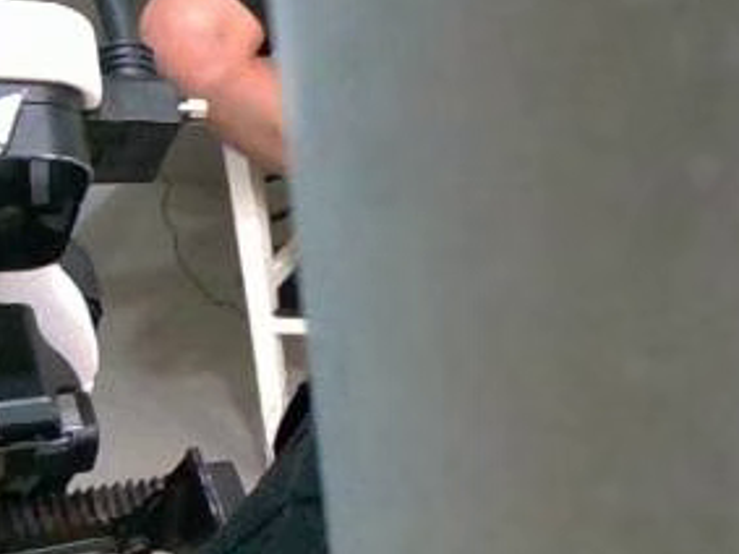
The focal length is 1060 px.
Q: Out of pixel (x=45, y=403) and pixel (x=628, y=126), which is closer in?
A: It's pixel (x=628, y=126).
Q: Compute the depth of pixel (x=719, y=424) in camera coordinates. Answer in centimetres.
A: 5.3 cm.
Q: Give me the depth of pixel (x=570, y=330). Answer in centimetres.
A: It's 5.4 cm away.
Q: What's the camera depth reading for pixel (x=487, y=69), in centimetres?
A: It's roughly 5.5 cm from the lens.
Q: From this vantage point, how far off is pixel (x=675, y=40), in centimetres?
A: Its depth is about 4.9 cm.
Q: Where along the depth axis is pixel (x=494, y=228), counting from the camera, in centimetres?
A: Looks like 5.5 cm.
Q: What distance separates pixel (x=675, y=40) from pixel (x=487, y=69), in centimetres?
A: I'd say 1.1 cm.
